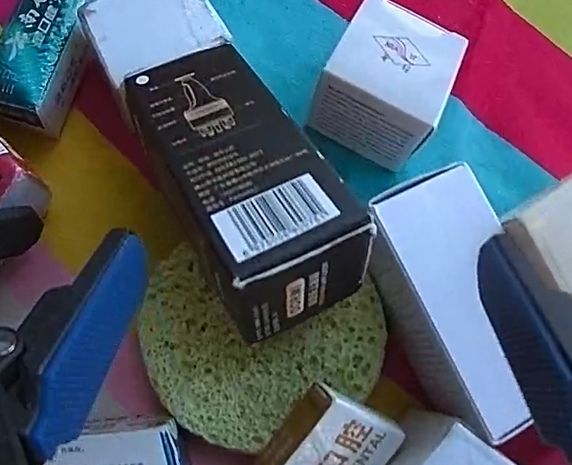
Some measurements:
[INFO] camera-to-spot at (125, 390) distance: 173 mm.
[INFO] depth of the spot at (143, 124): 150 mm.
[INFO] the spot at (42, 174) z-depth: 186 mm.
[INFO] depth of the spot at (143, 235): 185 mm.
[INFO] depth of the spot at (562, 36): 224 mm.
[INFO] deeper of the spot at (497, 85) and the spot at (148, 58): The spot at (497, 85).
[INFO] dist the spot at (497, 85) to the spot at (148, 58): 146 mm.
